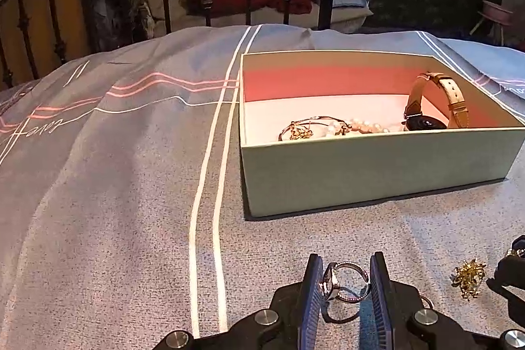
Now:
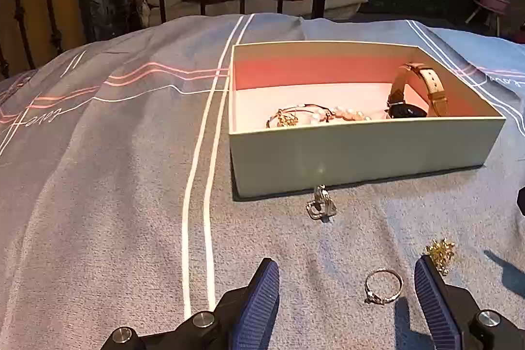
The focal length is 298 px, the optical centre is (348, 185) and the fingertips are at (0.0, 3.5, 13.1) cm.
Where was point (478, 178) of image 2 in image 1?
[502, 192]
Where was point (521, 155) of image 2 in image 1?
out of view
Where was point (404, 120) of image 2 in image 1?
[424, 132]
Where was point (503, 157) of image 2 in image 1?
out of view
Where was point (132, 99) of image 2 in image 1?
[135, 110]
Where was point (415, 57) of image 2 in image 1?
[431, 66]
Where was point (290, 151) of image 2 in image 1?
[306, 165]
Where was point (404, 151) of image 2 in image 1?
[426, 164]
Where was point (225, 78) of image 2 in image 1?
[233, 89]
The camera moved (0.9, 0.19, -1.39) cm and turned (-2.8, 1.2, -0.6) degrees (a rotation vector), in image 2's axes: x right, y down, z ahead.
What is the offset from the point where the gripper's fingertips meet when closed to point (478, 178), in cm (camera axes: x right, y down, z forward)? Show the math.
In image 1: (502, 192)
Lens distortion: too large to triangulate
Depth by eye ~ 21.8 cm
Right of the camera ~ 10.2 cm
Down from the camera ~ -0.6 cm
Offset = (right, down, depth) - fingertips = (10.2, -0.6, 21.8) - (0.0, 3.5, 13.1) = (10.2, -4.1, 8.7) cm
Between the fingers? no
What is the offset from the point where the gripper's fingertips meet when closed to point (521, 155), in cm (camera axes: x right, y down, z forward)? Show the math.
In image 1: out of view, so can't triangulate
Depth by eye ~ 24.2 cm
Right of the camera ~ 16.1 cm
Down from the camera ~ -2.8 cm
Offset = (right, down, depth) - fingertips = (16.1, -2.8, 24.2) - (0.0, 3.5, 13.1) = (16.1, -6.3, 11.1) cm
Between the fingers? no
